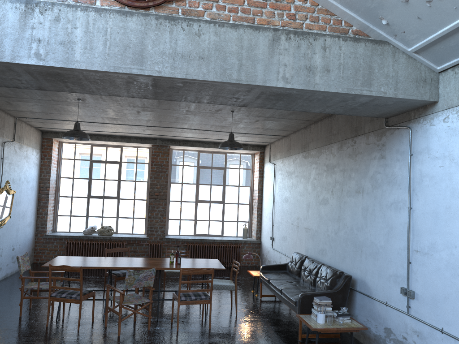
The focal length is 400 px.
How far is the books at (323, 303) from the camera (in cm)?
584.9
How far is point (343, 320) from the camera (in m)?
5.81
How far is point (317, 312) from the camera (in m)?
5.84
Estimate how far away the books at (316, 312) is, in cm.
584.7
